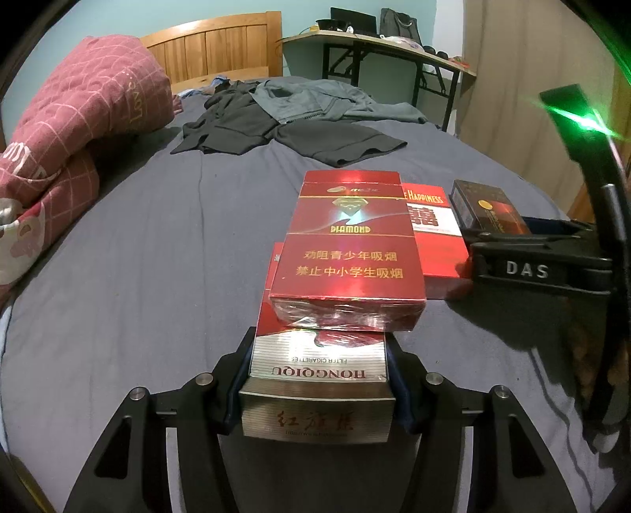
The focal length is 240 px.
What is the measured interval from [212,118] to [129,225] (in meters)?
0.302

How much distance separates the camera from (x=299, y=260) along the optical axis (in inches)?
3.90

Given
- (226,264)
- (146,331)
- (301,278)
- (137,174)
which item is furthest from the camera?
(137,174)

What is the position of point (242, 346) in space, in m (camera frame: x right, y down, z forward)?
(-0.033, 0.031, 0.098)

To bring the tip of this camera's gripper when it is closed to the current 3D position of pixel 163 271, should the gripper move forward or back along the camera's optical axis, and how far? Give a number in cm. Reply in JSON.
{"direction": "forward", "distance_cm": 3.1}

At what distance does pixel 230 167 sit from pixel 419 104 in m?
2.305

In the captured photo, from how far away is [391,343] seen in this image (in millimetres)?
98

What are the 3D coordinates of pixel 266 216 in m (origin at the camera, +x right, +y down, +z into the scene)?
(-0.047, -0.047, 0.202)

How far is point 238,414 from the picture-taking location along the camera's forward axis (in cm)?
7.4

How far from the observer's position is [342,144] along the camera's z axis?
0.298 m

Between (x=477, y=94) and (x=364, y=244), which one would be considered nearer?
(x=364, y=244)

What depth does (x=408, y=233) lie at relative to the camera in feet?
0.344

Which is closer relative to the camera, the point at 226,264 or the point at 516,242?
the point at 516,242

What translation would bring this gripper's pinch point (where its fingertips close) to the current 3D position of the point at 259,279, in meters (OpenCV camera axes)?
(-0.040, -0.030, 0.029)

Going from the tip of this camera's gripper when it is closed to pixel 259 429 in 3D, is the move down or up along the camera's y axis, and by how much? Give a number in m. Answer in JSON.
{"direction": "down", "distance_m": 0.024}

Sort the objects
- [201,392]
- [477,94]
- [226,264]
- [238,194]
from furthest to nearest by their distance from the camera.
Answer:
1. [477,94]
2. [238,194]
3. [226,264]
4. [201,392]

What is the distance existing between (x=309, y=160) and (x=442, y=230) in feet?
0.600

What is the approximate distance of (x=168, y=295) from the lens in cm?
14.8

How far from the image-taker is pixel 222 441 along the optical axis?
0.093 m

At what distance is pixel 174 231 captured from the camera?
19.1cm

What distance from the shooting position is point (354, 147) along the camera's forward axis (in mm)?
289

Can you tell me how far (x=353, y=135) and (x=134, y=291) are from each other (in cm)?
33.0

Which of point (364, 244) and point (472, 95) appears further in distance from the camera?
point (472, 95)

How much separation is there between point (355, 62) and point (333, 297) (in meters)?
1.521

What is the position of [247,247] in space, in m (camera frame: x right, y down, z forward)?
(-0.055, -0.019, 0.178)

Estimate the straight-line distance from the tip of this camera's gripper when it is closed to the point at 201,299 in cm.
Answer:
8.1

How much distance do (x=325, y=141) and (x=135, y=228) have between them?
25.3 cm
